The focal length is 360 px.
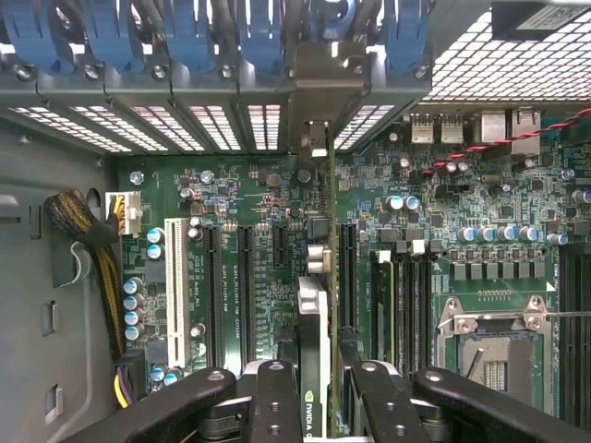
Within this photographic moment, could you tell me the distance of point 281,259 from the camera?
0.219m

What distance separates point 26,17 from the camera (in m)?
0.093

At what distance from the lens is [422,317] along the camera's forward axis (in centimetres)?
22.5

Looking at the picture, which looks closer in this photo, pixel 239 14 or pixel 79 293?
pixel 239 14

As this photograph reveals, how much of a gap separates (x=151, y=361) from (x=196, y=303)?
1.69 inches

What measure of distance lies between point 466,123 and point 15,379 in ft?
0.830

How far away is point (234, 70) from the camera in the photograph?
111mm

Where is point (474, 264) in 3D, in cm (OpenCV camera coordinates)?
(11.2, 2.4, 22.5)

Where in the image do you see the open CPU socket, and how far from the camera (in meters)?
(494, 346), 0.229 meters

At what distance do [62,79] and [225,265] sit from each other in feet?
0.439

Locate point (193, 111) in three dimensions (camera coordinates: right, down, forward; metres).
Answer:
(-0.037, -0.042, 0.132)

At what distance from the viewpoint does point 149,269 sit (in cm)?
21.3

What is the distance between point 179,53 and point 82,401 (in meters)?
0.178

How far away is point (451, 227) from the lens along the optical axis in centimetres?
22.8

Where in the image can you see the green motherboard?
(259,222)

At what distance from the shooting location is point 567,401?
0.233 meters

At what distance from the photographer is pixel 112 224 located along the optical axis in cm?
17.3

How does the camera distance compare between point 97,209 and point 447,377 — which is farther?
point 97,209

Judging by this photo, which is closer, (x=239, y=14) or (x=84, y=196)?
(x=239, y=14)

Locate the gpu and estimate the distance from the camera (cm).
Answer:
(314, 370), 14.7 cm
